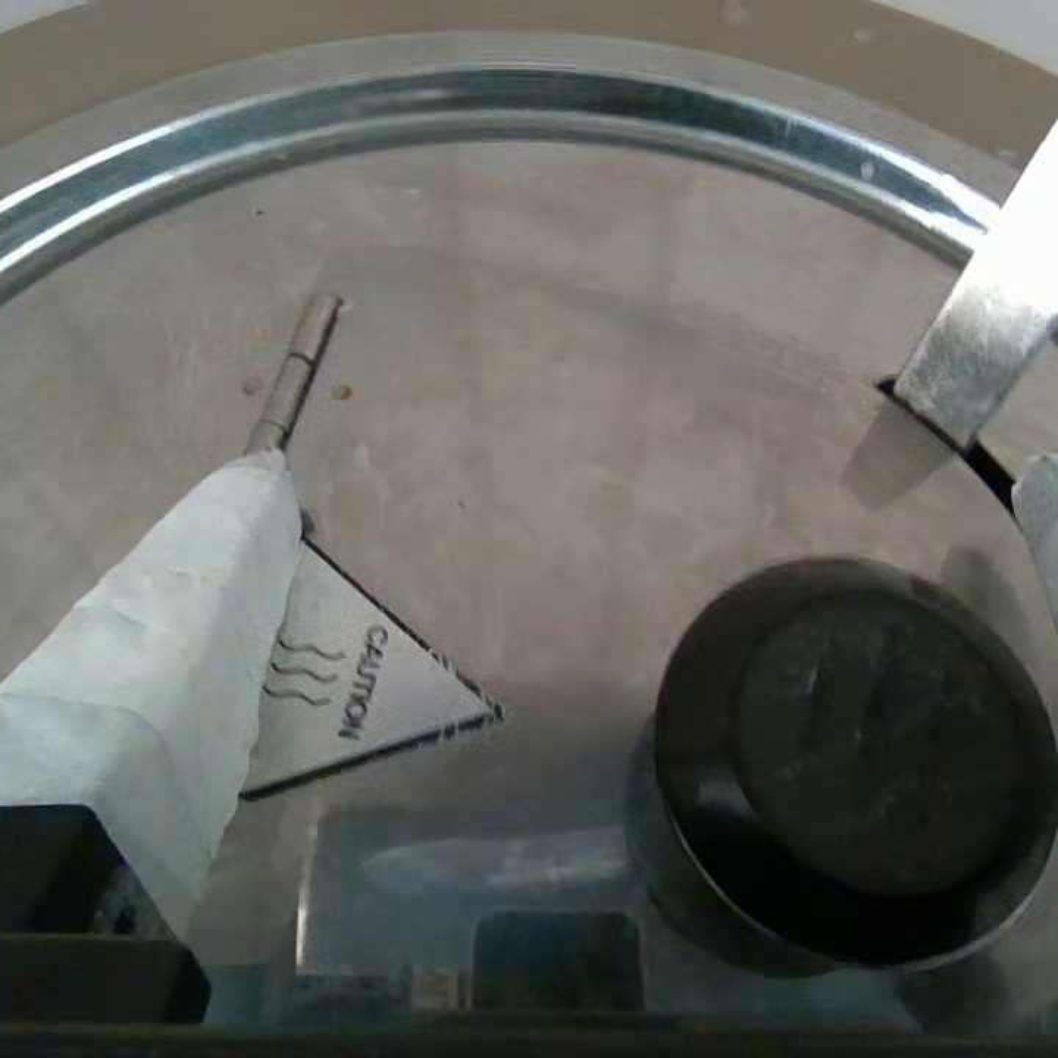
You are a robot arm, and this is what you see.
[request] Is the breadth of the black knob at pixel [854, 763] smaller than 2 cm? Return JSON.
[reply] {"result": false}
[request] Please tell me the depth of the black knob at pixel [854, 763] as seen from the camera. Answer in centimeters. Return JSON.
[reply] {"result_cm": 9.9}
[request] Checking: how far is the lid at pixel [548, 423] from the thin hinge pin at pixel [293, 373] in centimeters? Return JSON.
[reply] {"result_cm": 4.0}
